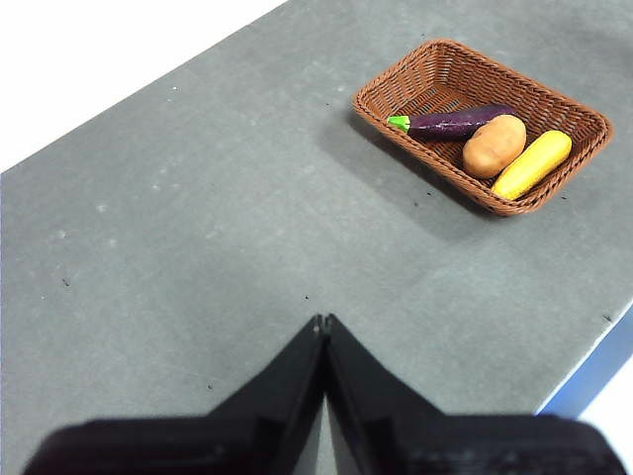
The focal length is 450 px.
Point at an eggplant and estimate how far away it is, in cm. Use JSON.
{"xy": [451, 126], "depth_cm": 59.9}
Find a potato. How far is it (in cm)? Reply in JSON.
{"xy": [497, 142], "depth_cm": 54.7}
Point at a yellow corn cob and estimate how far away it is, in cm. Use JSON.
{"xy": [548, 150], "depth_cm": 54.5}
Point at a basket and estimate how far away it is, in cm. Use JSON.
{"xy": [445, 76], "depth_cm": 68.7}
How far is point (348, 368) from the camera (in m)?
0.10
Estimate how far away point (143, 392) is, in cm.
50.3
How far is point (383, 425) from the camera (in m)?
0.06
